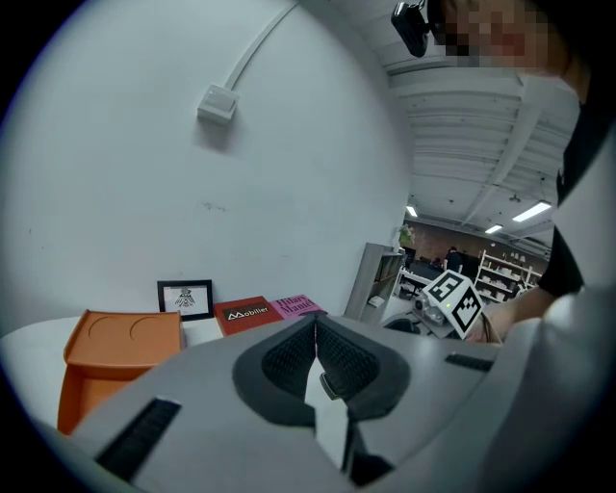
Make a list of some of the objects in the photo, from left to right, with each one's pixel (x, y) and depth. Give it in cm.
1. red book: [234, 317], 35.3 cm
2. pink book: [293, 306], 48.9 cm

